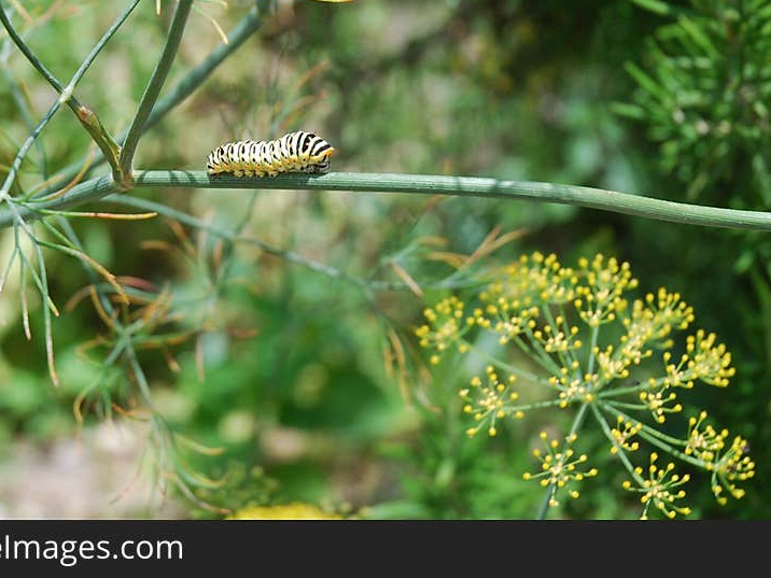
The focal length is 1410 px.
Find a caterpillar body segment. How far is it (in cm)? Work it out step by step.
Pixel: (271, 156)
Edge pixels: (206, 161), (333, 151)
Size in pixels = sqrt((333 - 206)^2 + (161 - 151)^2) = 127 px
Actual size: about 3.4 cm
Distance from the camera = focal length * actual size / size in pixels = 1410 * 3.4 / 127 = 37.7 cm
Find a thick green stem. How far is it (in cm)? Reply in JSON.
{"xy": [184, 10], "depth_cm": 31.5}
